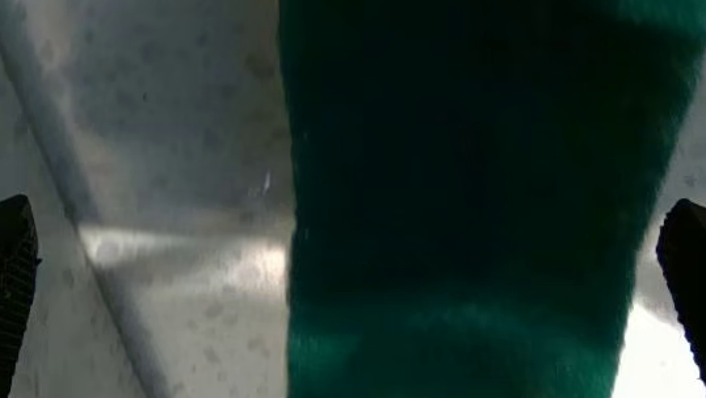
In this picture, how far from the camera is pixel (x=459, y=251)?
(A) 8.6 inches (B) 13.0 inches (C) 5.6 inches
Answer:
C
What's the additional depth of pixel (x=175, y=350) compared with pixel (x=150, y=153)?
(A) 0.9 inches (B) 1.4 inches
Answer:
A
Given 10 inches, is pixel (x=50, y=202) nearer the camera than that?
(A) Yes (B) No
Answer:
A
